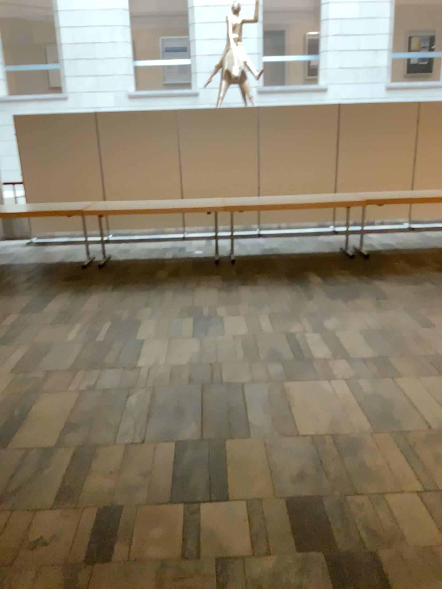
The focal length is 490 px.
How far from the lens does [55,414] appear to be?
287 centimetres

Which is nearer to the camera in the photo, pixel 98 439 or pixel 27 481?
pixel 27 481

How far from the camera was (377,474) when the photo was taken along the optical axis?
2.29m

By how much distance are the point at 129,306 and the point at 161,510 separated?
283cm

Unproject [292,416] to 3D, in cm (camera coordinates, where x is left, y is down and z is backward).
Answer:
(-40, 70, -278)

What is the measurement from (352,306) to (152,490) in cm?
286

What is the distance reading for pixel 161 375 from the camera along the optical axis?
331 centimetres

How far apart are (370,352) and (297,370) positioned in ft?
2.06

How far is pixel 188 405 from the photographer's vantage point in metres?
2.93

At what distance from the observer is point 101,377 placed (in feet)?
10.8

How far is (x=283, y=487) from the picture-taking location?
222 centimetres

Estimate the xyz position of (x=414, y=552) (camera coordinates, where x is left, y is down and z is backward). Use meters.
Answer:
(-0.73, 0.98, -1.86)

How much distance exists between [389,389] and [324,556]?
1.41m

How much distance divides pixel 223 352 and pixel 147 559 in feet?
6.22

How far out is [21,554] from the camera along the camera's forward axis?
1901 millimetres

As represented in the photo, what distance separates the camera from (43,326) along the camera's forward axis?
4250mm

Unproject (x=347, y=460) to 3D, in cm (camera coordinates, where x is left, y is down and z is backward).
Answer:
(-61, 81, -239)

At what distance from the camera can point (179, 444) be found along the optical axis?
2.56 metres

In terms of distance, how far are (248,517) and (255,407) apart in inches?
34.6
